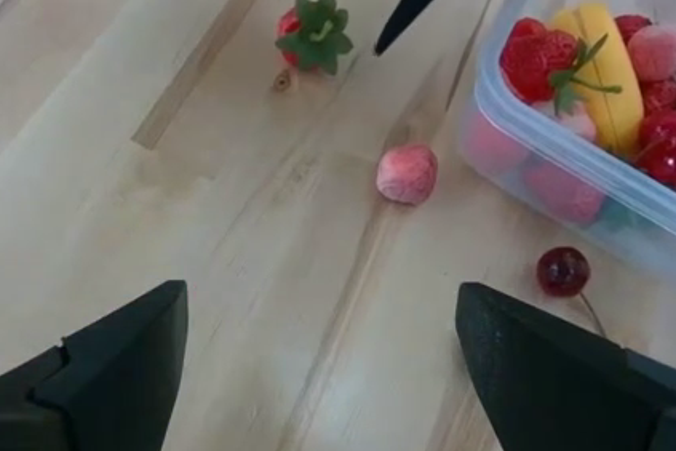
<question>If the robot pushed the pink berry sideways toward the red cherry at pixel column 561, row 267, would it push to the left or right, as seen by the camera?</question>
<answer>right</answer>
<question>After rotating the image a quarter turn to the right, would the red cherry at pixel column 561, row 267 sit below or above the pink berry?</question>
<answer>below</answer>
